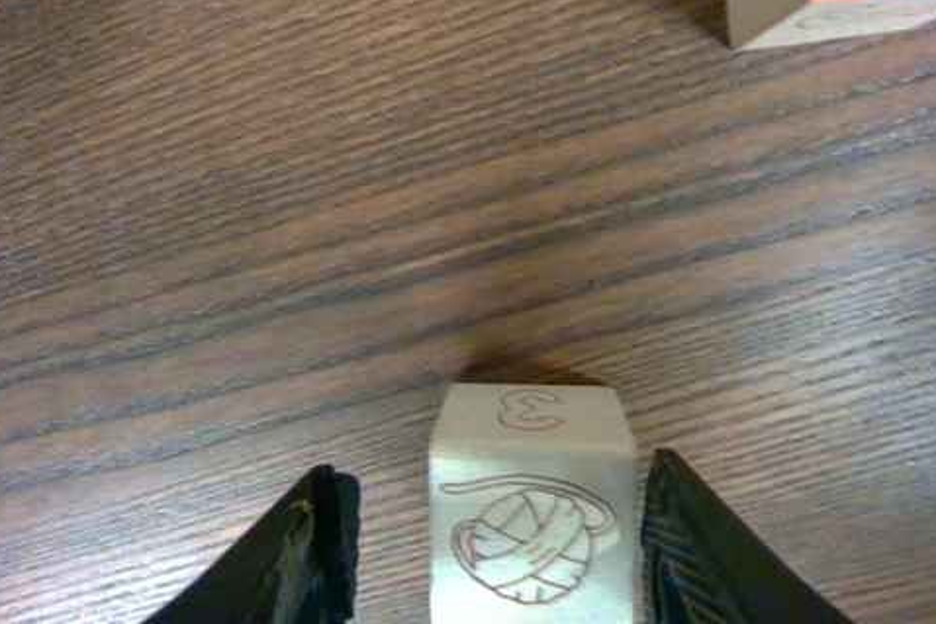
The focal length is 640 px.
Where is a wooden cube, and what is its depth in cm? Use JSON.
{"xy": [535, 448], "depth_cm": 8.6}
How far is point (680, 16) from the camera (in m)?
0.110
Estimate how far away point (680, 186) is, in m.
0.113
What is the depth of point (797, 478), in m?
0.118
